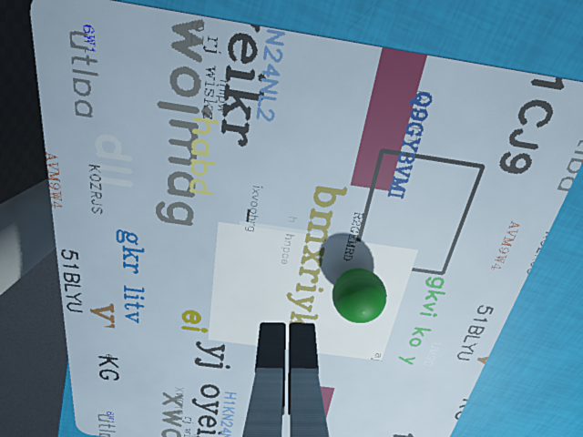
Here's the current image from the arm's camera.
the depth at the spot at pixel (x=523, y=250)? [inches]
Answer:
That's 11.4 inches.
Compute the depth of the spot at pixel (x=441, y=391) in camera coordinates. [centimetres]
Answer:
It's about 34.8 centimetres away.
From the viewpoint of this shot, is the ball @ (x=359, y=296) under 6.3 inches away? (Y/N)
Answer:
N
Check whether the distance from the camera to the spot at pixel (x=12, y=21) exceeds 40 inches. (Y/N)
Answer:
N
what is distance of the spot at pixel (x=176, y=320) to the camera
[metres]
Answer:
It's roughly 0.316 metres from the lens.
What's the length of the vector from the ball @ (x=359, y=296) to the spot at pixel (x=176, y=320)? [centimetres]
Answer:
15.5 centimetres or so.
